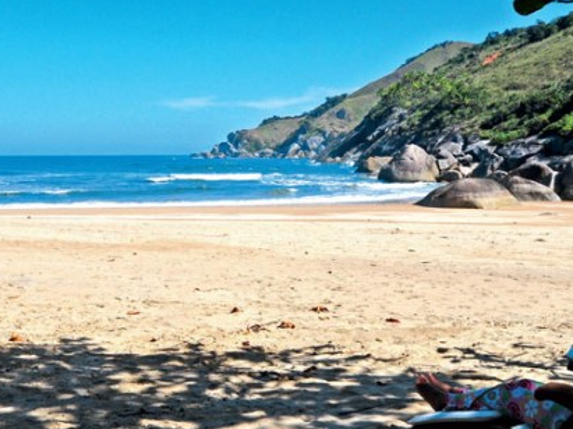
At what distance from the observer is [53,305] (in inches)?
365

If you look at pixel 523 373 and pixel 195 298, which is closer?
pixel 523 373

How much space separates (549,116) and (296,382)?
6674 cm

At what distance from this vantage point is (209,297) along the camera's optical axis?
1005 cm

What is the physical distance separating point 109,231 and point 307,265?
24.2 ft

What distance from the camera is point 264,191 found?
5226 cm

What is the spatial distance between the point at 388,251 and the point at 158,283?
229 inches

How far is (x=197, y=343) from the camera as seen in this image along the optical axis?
24.6 ft

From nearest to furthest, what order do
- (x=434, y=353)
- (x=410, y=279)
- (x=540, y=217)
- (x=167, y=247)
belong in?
(x=434, y=353) → (x=410, y=279) → (x=167, y=247) → (x=540, y=217)

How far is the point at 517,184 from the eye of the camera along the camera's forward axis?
38.0 metres

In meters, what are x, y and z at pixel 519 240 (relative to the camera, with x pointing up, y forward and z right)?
(-0.58, 17.88, 5.10)

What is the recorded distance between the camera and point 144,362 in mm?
6698

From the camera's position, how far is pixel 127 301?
962 centimetres

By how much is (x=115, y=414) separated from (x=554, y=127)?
62126 millimetres

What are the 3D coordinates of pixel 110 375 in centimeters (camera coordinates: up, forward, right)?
(-128, 627, -140)

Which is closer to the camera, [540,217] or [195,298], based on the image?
[195,298]

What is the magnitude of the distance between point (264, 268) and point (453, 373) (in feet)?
21.6

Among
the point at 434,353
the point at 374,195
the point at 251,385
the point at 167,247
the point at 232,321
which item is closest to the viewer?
the point at 251,385

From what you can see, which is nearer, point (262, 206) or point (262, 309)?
point (262, 309)

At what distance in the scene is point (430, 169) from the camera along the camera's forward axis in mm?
67694

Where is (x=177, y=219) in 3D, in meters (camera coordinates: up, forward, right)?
(-0.17, 26.33, -3.59)

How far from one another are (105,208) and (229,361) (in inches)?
1215

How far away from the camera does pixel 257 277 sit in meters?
11.8
